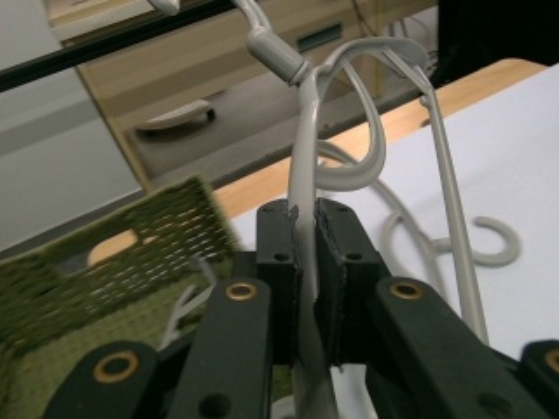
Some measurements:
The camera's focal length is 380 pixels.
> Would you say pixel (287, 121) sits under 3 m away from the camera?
yes
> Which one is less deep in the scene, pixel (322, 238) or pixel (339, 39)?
Closer: pixel (322, 238)
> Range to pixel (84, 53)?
0.92 m, roughly.
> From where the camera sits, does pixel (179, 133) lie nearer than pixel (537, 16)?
no
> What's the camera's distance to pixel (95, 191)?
1.41 m or so.
